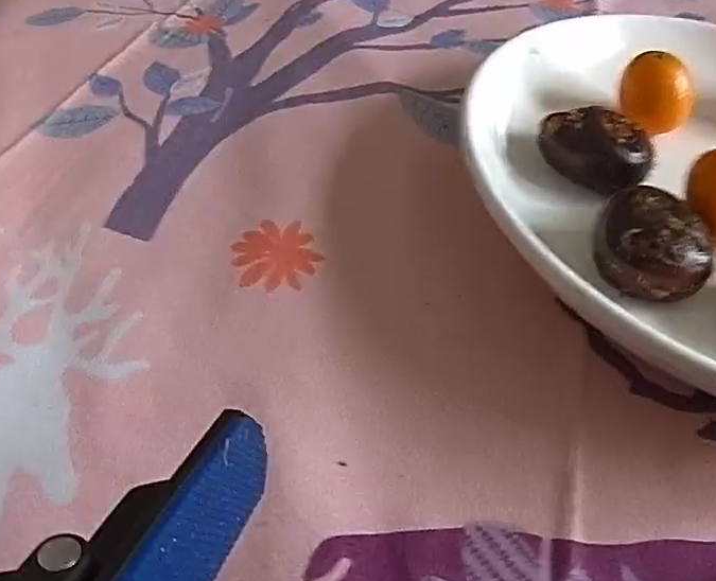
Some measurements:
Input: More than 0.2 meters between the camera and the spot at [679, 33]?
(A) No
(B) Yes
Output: B
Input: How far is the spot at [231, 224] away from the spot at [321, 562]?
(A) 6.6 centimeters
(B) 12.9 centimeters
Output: B
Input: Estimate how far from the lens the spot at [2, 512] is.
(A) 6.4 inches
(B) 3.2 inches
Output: A
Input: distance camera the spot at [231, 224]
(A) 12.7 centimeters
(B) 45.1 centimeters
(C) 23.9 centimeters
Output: C
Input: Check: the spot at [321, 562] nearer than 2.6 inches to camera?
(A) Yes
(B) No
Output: B
